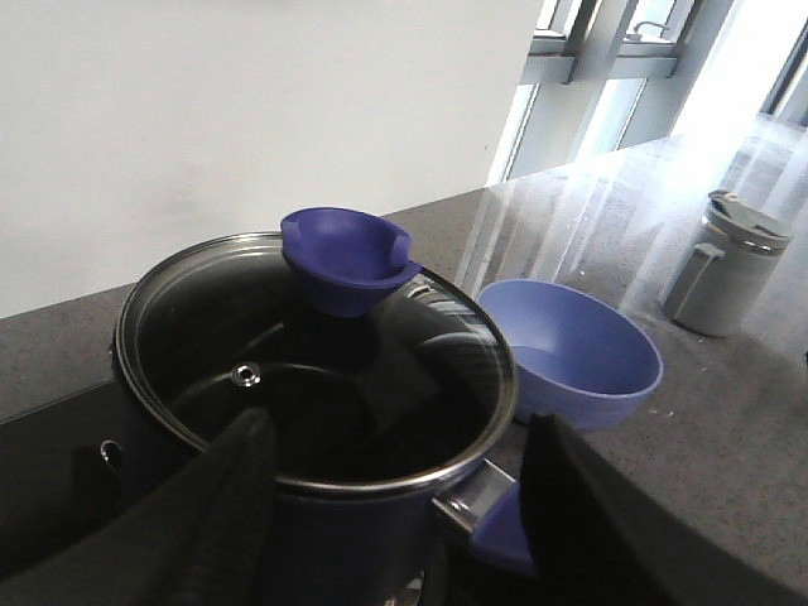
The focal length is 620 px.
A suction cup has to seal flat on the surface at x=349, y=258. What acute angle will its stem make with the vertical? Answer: approximately 14 degrees
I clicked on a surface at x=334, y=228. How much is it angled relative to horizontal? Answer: approximately 33 degrees
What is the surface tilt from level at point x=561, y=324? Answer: approximately 70 degrees
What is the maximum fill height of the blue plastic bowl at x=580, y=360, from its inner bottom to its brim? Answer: approximately 2.4 inches
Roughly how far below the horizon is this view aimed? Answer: approximately 33 degrees
